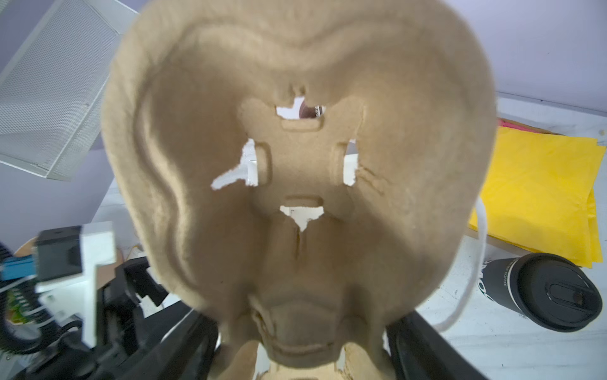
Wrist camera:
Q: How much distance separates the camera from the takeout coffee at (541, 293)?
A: 27.1 cm.
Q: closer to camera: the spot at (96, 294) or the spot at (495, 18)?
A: The spot at (96, 294).
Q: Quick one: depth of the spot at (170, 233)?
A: 6.5 cm.
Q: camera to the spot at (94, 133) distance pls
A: 40.1 cm.
